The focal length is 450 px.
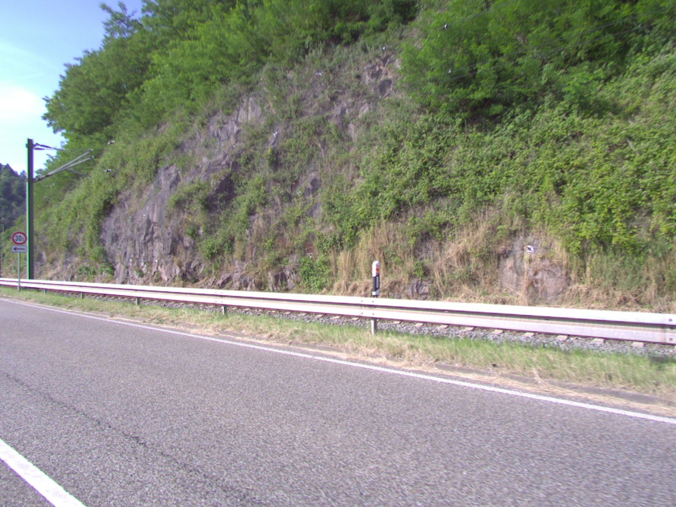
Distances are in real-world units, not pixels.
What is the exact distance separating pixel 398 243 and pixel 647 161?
7512 mm

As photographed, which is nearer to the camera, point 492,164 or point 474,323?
point 474,323

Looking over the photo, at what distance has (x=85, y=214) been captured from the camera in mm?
32707

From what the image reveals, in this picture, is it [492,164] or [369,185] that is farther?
[369,185]

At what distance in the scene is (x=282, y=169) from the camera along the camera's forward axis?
850 inches

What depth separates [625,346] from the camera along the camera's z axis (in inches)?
304

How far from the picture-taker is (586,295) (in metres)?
12.8

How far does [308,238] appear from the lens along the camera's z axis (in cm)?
1989

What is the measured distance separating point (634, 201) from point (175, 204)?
21.3 m

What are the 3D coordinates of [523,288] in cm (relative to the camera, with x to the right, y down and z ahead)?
(560, 103, 1392)

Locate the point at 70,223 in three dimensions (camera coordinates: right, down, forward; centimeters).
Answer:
(-2208, -241, 3587)

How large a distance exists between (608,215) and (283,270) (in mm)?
12491

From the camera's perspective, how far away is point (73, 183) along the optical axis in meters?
42.4

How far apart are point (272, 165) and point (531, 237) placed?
12518 mm

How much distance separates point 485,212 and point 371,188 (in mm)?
4355

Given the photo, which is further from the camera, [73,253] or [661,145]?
[73,253]

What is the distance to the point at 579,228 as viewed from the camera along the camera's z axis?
13084mm

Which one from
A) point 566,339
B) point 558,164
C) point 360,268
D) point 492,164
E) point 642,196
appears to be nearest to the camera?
point 566,339

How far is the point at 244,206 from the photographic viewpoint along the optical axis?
21.8 m

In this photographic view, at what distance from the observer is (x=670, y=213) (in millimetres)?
12280

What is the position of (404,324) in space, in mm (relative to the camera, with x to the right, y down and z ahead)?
(1512, 1604, 10477)

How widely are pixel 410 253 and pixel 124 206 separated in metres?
22.9

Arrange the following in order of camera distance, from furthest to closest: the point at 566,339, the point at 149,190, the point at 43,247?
1. the point at 43,247
2. the point at 149,190
3. the point at 566,339
